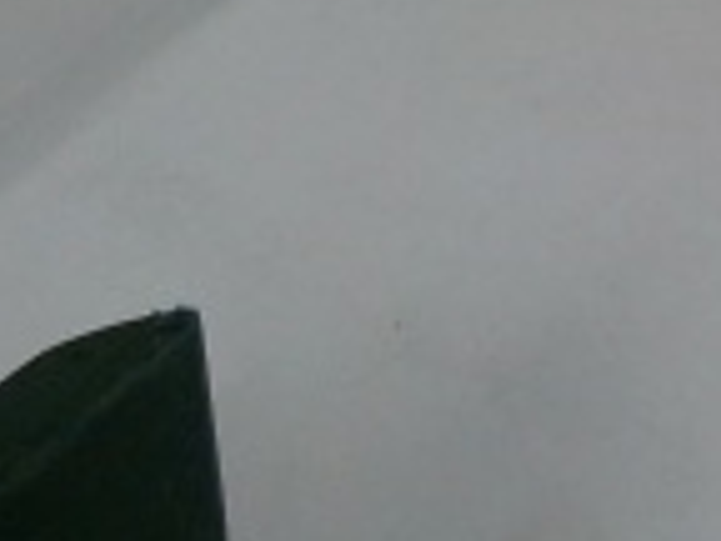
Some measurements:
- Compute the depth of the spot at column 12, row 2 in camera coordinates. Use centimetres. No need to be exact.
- Approximately 21 cm
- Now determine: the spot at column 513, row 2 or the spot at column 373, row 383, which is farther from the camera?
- The spot at column 513, row 2
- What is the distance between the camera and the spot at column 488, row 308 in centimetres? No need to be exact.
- Approximately 16 cm
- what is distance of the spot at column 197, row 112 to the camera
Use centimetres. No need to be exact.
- Approximately 19 cm
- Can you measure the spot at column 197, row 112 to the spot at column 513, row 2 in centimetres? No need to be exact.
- Approximately 6 cm
